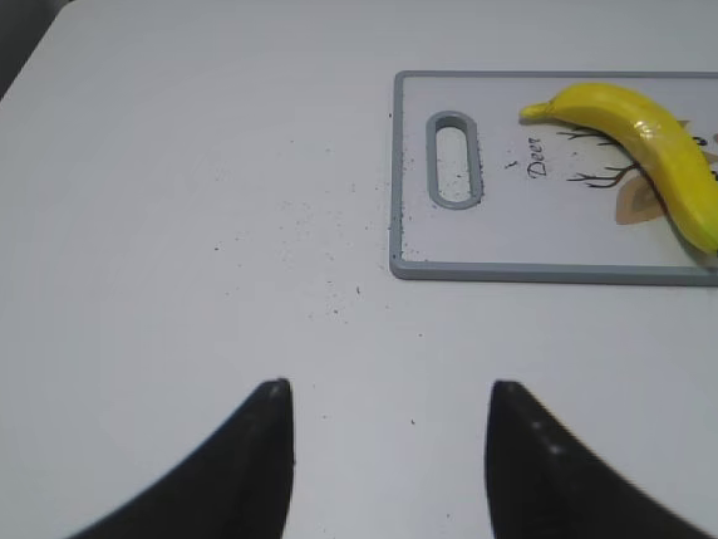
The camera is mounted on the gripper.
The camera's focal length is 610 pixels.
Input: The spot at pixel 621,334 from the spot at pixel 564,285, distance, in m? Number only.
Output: 0.047
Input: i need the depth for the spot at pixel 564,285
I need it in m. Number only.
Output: 0.394
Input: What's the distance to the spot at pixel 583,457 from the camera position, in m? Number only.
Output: 0.089
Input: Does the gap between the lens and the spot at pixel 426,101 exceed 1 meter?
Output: no
